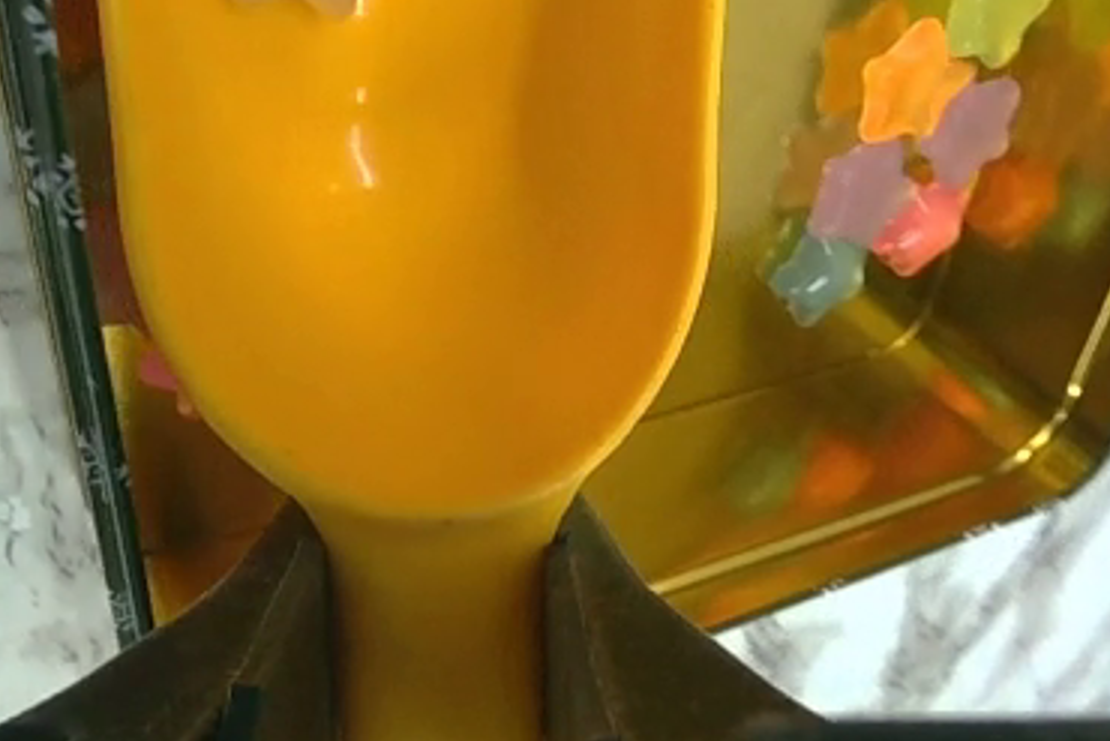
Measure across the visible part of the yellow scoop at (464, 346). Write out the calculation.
Actual size ≈ 5.5 cm
Endpoints: (153, 334), (674, 355)
Size in the image = √((674 − 153)² + (355 − 334)²) = 521 px
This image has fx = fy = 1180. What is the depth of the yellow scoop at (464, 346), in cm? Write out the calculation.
Depth = focal length × actual size / size in the image = 1180 × 5.5 / 521 = 12.5 cm
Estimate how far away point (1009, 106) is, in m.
0.209
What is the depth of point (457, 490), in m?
0.119
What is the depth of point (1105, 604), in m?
0.405
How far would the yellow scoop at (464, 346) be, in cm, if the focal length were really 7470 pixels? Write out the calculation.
Depth = focal length × actual size / size in the image = 7470 × 5.5 / 521 = 78.9 cm
